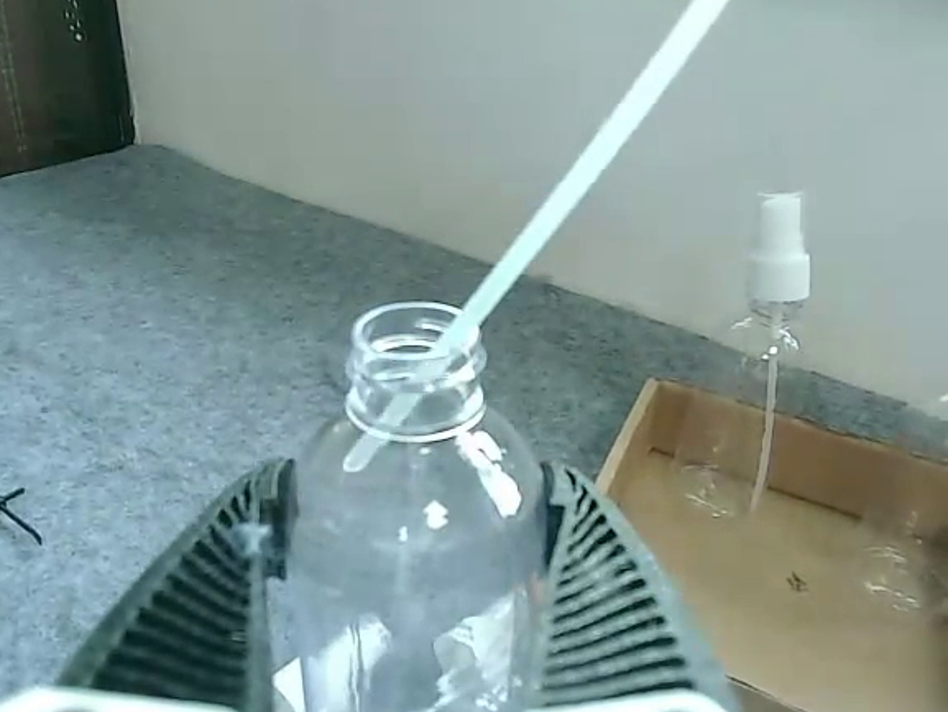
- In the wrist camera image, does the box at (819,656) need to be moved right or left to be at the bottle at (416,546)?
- Left.
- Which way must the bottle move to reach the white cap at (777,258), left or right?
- Right.
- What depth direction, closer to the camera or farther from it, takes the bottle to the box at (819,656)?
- Farther.
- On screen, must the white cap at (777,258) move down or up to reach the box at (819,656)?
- Down.
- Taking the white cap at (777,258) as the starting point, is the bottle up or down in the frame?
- Down.
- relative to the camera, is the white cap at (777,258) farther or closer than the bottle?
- Farther.
